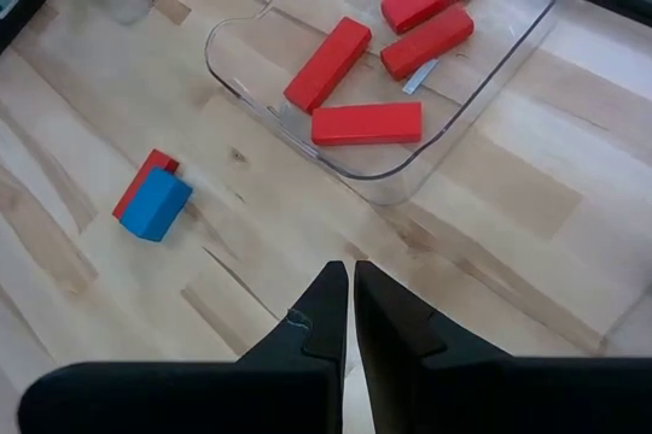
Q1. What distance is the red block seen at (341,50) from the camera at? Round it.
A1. 34 centimeters

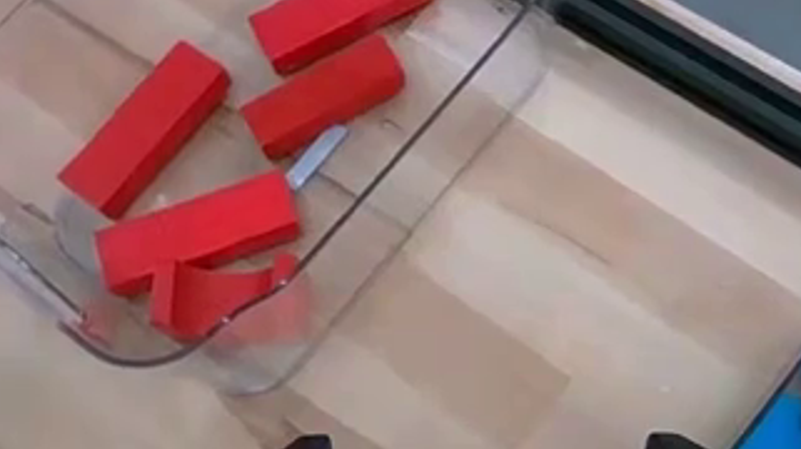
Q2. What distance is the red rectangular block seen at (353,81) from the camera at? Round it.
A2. 37 centimeters

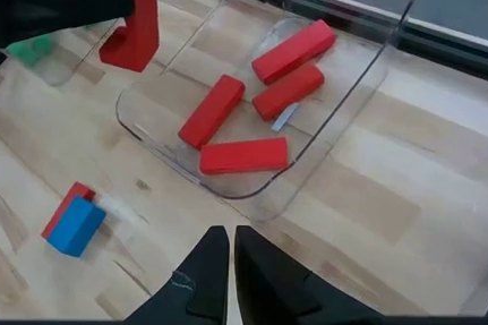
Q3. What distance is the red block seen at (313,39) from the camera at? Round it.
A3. 40 centimeters

